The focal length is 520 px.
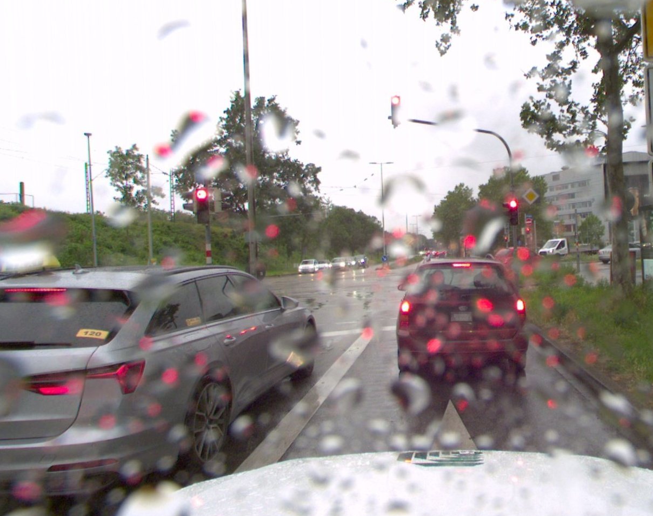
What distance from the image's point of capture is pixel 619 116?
629 centimetres

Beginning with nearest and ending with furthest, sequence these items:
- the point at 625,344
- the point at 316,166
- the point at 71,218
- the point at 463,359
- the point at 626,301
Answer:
the point at 463,359
the point at 625,344
the point at 626,301
the point at 71,218
the point at 316,166

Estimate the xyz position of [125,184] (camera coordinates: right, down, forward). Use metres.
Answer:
(-17.03, -6.49, 51.24)

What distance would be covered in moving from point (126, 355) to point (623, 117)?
6275 millimetres

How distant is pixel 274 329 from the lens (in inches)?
215

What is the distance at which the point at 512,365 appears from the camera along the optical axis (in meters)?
5.79

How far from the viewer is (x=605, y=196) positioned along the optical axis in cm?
644

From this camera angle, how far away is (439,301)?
20.0 ft

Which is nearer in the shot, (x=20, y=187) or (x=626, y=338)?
(x=626, y=338)

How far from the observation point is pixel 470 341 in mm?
5937

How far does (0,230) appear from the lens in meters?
37.7

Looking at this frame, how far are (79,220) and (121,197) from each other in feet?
12.6

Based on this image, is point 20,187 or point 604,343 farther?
point 20,187

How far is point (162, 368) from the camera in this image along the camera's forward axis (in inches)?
137

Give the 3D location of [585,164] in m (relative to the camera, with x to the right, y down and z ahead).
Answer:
(3.54, -1.26, 6.56)

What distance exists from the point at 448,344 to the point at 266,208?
5598 cm

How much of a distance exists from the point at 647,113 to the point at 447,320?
374cm

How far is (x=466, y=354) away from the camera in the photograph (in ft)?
19.5

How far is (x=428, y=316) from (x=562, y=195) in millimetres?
2609

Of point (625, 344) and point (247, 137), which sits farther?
point (247, 137)

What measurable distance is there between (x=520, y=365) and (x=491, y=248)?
1.40m

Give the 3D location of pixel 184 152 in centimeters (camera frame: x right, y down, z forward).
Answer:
(-1520, -1195, 6436)

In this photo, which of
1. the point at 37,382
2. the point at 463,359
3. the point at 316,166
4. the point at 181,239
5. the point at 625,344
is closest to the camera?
the point at 37,382
